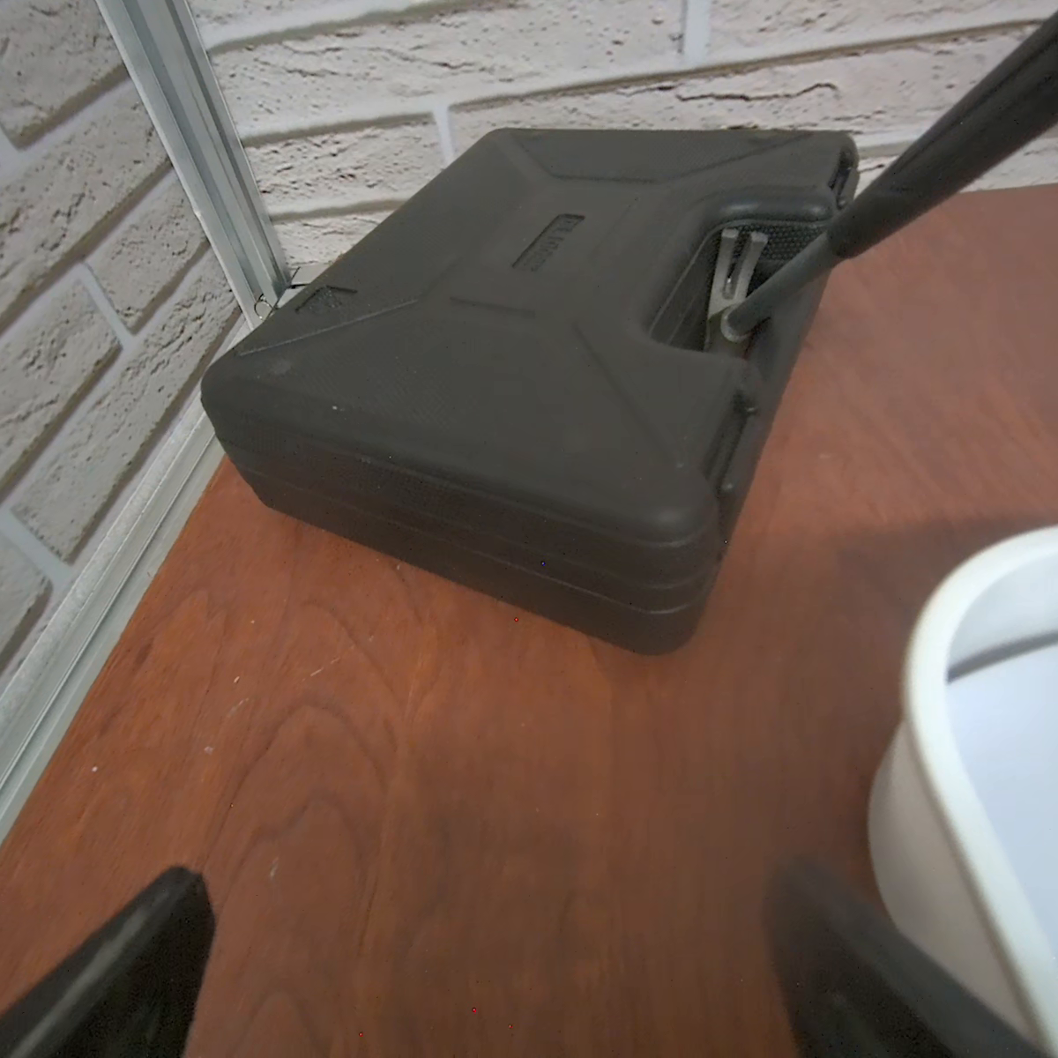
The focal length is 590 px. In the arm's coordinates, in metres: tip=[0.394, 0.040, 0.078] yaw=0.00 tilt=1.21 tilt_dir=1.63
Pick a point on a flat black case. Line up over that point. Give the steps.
Flat black case: at (484, 366)
Spot straight below the gripper: (537, 959)
Error right in the image ≈ -0.003 m
Error up in the image ≈ 0.138 m
Image right, in the arm's axes = (cos(yaw), sin(yaw)) = (cos(0.00), sin(0.00)) = (1.000, 0.000)
Image up, in the arm's axes = (-sin(yaw), cos(yaw)) = (0.000, 1.000)
Move = error right · image right + error up · image up = -0.003 · (1.000, 0.000) + 0.138 · (0.000, 1.000) = (-0.003, 0.138) m
Goal = tip + move = (0.394, 0.040) + (-0.003, 0.138) = (0.391, 0.178) m
Length of the move = √((-0.003)² + 0.138²) = 0.138 m
Lined up already (within 0.02 m)? 0.138 ≥ 0.02, so no
